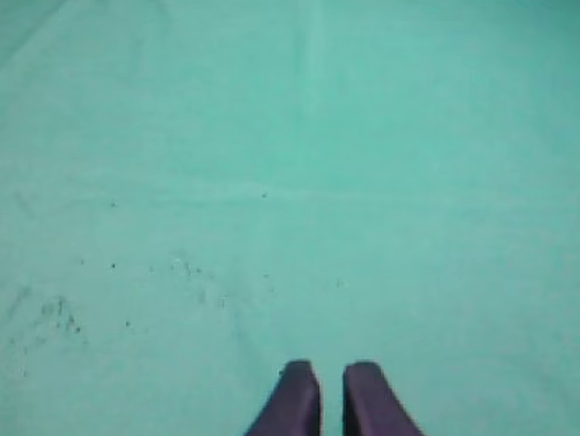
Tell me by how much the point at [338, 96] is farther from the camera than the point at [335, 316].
Roughly 168 millimetres.

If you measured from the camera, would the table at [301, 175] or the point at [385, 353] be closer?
The point at [385, 353].

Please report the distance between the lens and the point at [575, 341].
Roughly 301 millimetres.

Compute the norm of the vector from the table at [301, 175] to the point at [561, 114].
Roughly 185 millimetres.

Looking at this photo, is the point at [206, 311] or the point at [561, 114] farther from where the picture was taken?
The point at [561, 114].

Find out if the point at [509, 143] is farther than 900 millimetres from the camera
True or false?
False.

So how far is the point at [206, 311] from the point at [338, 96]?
Roughly 220 millimetres.

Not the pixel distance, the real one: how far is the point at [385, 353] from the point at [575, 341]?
Roughly 84 millimetres.

